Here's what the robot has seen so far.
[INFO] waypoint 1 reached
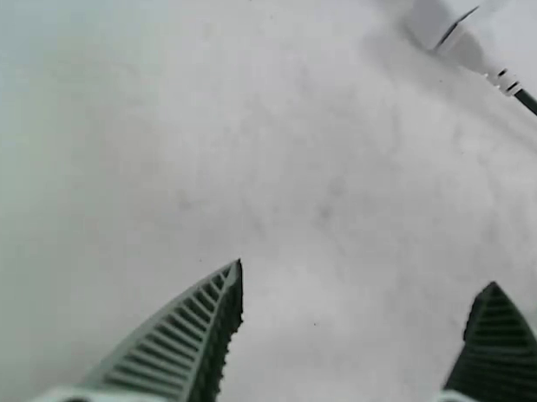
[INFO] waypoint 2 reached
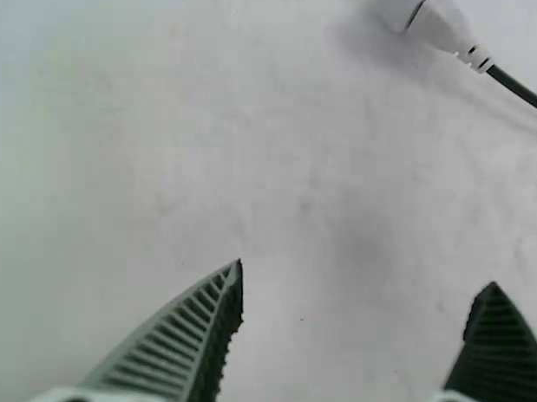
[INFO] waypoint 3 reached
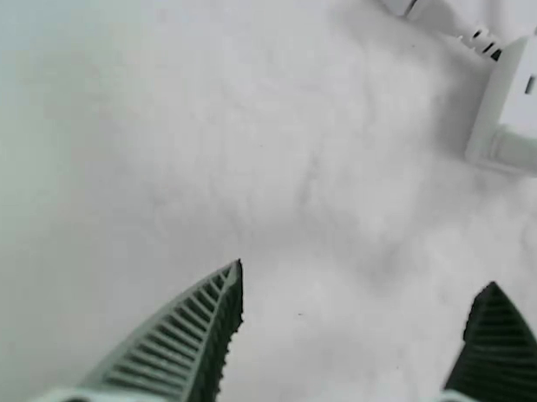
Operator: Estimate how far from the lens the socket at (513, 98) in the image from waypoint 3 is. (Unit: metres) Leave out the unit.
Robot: 0.144
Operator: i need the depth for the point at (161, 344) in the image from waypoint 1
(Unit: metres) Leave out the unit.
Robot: 0.089
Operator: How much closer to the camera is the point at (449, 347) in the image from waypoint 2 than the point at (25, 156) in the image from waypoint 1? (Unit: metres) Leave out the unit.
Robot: 0.035
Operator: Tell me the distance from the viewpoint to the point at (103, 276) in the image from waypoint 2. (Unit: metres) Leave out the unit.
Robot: 0.184
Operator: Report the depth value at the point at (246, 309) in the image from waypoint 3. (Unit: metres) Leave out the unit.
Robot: 0.169
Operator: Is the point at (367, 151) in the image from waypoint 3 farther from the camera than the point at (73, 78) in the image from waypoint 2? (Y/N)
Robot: N
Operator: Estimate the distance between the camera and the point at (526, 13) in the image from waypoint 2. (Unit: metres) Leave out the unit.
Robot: 0.179
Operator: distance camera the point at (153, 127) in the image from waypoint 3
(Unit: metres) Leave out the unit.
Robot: 0.183
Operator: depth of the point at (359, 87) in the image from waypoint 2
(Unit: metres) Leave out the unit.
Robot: 0.183
